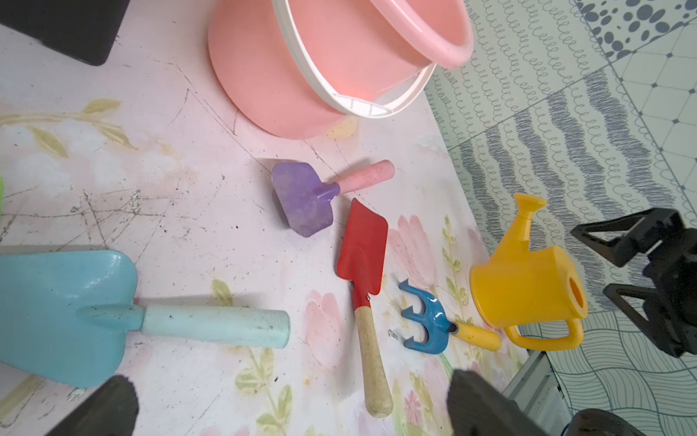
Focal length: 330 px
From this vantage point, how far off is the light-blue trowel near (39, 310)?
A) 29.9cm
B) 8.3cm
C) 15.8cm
C)

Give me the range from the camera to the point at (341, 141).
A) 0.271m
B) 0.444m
B)

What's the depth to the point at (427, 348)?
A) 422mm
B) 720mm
A)

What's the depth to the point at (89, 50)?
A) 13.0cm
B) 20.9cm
B)

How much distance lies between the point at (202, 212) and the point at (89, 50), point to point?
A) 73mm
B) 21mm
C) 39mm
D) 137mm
D)

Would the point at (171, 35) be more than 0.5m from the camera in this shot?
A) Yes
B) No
B)

